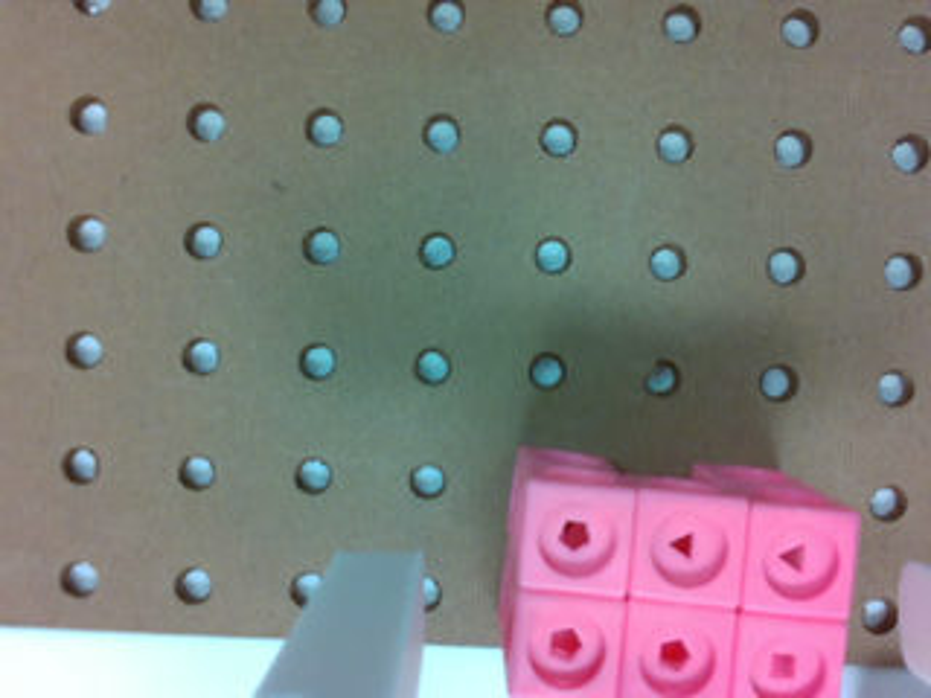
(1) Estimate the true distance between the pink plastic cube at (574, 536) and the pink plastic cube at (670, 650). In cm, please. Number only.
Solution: 2.6
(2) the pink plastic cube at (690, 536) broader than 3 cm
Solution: no
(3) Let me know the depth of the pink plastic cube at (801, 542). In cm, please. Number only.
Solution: 15.6
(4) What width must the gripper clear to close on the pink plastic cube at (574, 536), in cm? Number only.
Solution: 1.9
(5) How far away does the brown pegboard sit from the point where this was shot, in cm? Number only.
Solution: 19.1
